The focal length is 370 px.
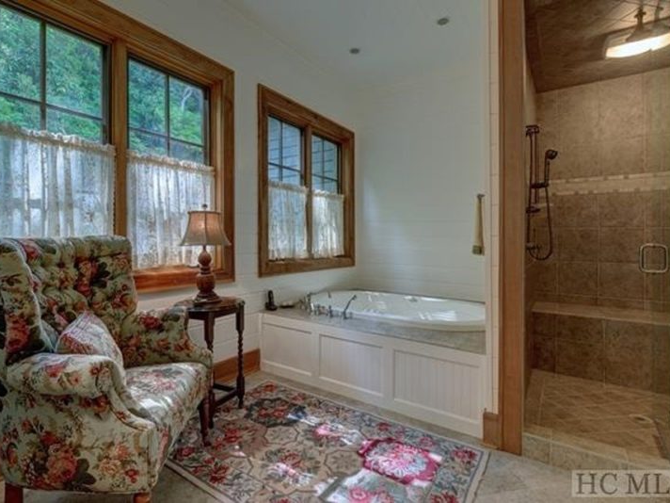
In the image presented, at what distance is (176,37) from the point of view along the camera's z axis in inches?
97.1

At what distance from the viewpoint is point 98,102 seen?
216 centimetres

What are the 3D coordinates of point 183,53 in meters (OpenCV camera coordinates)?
(-1.06, -1.38, 2.51)

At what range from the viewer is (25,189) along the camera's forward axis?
1.78 metres

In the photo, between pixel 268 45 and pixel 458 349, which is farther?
pixel 268 45

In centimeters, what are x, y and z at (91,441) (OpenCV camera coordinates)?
(-81, 63, 119)

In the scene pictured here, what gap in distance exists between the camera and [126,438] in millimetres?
1193

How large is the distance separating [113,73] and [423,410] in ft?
9.20

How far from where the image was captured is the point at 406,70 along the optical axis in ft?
12.6

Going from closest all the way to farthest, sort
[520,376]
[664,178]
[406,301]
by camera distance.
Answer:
[520,376], [664,178], [406,301]

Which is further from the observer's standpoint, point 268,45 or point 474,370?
point 268,45

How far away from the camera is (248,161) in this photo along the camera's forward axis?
9.93 feet

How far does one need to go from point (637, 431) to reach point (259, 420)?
208 cm

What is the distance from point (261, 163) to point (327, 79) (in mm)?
1419

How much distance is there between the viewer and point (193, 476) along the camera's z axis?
1.69 meters

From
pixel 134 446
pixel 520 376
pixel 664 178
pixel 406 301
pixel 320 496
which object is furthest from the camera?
pixel 406 301

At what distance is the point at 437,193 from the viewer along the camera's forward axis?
156 inches

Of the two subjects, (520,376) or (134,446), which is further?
(520,376)

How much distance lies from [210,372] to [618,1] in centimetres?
316

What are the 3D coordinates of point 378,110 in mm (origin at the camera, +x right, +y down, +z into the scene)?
(509, -1659, 4352)

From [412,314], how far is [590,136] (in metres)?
2.17

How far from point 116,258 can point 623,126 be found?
3864 mm

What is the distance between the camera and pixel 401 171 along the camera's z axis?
4.21 meters
